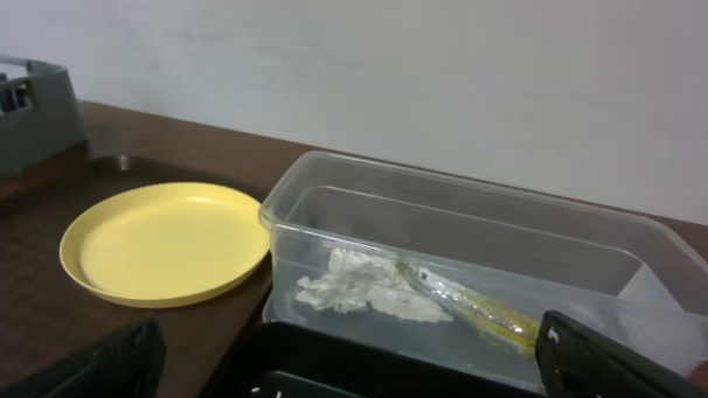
distance from fingertips to the black tray seen at x=328, y=372 (inches)	7.1
TCP lateral offset to the yellow plate seen at x=167, y=244 (inches; count right as positive)	-6.7
remaining stroke from the jaw tips to the yellow plate seen at x=167, y=244 (inches)	9.7
